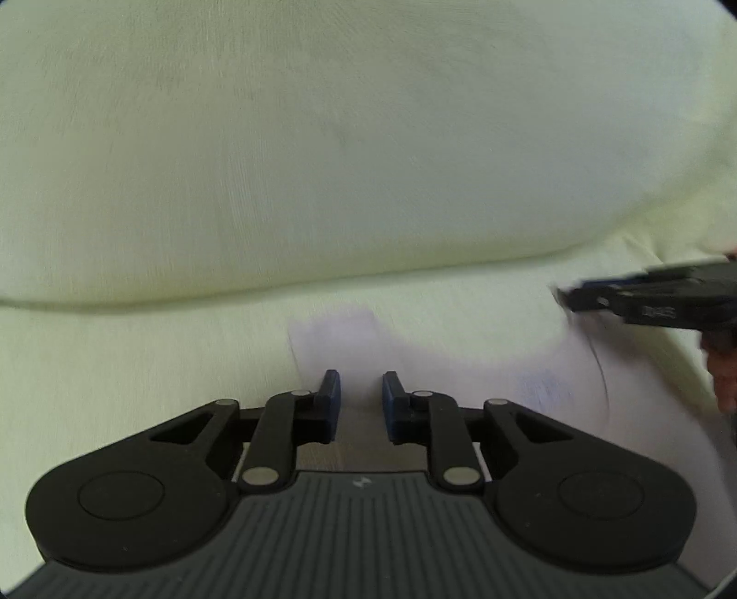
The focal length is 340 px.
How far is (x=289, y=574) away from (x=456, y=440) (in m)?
0.05

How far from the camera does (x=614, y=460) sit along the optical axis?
5.5 cm

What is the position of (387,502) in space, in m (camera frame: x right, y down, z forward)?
(0.003, 0.035, 0.053)

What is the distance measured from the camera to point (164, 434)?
0.07m

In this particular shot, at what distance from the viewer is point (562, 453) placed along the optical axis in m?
0.06

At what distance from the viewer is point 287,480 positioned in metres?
0.06

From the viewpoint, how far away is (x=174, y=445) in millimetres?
64

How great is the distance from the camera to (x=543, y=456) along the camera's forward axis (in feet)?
0.20

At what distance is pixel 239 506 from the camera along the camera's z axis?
0.05 m

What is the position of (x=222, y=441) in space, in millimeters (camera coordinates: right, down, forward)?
(-39, 36, 78)

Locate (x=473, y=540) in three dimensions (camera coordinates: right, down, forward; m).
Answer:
(0.016, 0.037, 0.042)

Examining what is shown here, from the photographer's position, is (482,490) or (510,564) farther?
(482,490)

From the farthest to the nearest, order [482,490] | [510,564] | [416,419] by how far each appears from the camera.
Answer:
[416,419] > [482,490] > [510,564]

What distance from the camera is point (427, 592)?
0.111 ft

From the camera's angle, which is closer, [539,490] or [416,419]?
[539,490]

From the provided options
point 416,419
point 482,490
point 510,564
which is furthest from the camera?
point 416,419

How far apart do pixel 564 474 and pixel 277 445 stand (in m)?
0.06

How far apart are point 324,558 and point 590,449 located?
6.1 cm

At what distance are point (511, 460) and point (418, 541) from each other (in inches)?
1.35

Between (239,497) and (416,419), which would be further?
(416,419)

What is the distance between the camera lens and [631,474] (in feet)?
0.16

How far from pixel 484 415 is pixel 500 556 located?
59 millimetres
